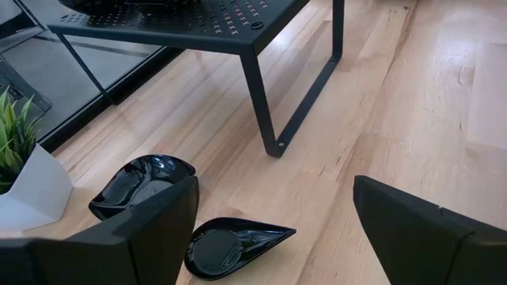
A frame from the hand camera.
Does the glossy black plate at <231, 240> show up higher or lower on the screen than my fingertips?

lower

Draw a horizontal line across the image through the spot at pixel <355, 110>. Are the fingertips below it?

yes

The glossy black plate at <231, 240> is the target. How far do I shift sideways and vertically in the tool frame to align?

left 3.1 cm / down 9.7 cm

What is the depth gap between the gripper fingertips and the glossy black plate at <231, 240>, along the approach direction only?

8.3 cm

